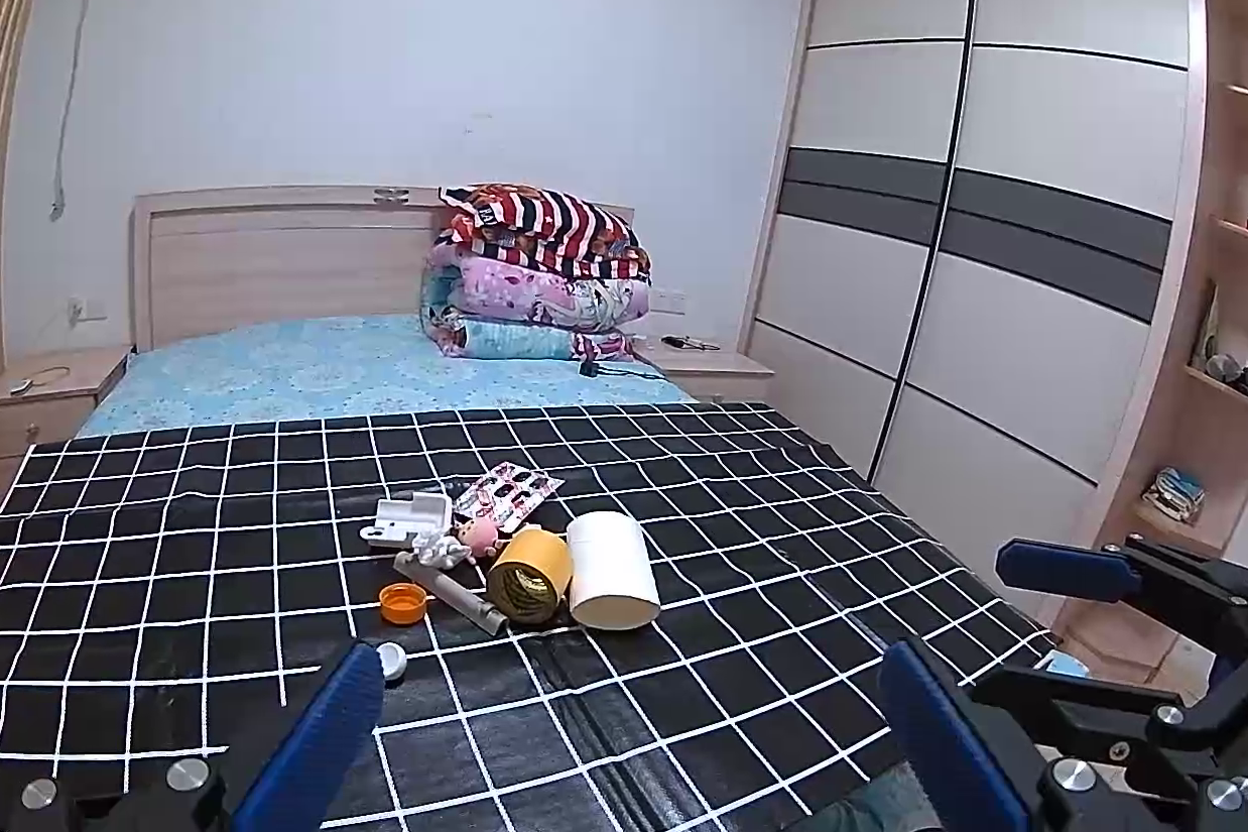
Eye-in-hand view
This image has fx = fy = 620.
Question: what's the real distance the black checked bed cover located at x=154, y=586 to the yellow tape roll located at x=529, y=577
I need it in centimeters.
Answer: About 26.4 cm.

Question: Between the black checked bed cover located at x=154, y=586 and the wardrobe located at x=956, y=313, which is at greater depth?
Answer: The wardrobe, by depth.

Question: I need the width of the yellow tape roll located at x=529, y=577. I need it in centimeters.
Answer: 4.5 cm, roughly.

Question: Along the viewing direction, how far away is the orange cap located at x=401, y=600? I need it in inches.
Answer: Close to 14.6 in.

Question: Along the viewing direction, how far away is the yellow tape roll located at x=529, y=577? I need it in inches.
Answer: Close to 14.6 in.

